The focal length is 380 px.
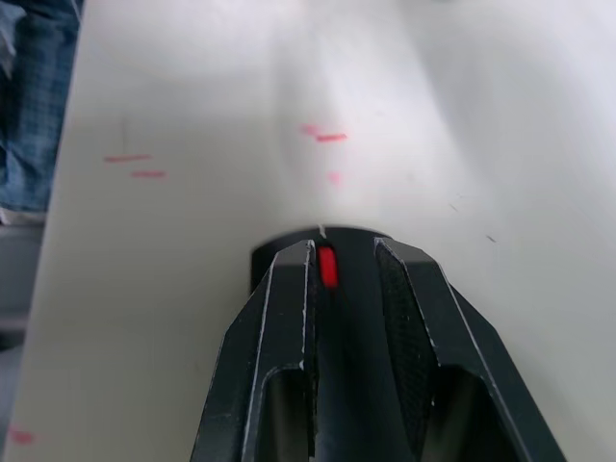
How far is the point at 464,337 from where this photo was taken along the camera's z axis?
0.06 meters

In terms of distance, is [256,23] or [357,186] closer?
[357,186]

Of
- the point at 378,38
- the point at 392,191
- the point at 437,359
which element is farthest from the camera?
the point at 378,38

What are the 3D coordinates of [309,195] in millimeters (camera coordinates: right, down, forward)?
(0, -14, 167)

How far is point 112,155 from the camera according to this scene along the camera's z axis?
0.18 meters

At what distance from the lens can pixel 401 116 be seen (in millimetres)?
188

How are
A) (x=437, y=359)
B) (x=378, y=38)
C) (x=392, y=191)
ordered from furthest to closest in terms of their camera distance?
(x=378, y=38)
(x=392, y=191)
(x=437, y=359)

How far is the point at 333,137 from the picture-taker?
0.594ft

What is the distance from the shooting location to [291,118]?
0.18m

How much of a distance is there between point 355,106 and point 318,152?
0.03 metres

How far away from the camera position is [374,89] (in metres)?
0.19

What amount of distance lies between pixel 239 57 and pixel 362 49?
0.07m

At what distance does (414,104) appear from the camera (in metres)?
0.19

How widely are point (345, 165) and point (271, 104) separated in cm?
5.0

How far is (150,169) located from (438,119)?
14.0 cm

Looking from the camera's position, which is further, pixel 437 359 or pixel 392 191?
pixel 392 191

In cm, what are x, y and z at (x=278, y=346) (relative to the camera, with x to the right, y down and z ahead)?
(-0.5, 1.9, 6.1)

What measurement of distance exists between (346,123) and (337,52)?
0.05m

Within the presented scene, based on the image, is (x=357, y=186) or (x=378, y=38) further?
(x=378, y=38)

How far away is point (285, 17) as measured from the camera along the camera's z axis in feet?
0.70

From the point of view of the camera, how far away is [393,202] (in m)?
0.17

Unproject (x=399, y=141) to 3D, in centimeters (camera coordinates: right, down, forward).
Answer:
(4.4, -4.1, 18.1)

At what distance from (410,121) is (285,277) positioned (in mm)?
140
